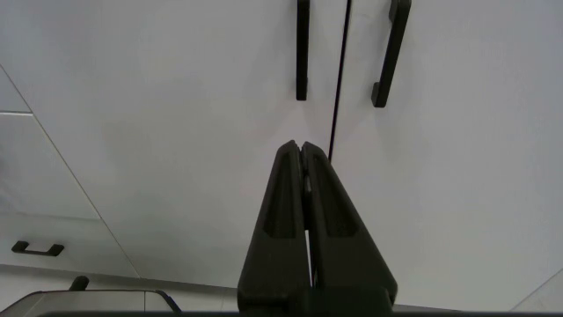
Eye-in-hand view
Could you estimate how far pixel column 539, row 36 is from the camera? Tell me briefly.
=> Along the camera's viewing axis, pixel column 539, row 36 is 25.4 centimetres out.
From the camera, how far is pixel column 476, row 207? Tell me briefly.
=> From where the picture was taken, pixel column 476, row 207 is about 39.9 centimetres away.
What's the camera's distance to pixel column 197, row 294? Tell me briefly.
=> Pixel column 197, row 294 is at a depth of 64.2 centimetres.
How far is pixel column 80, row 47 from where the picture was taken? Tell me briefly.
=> Pixel column 80, row 47 appears at a camera distance of 29.9 centimetres.
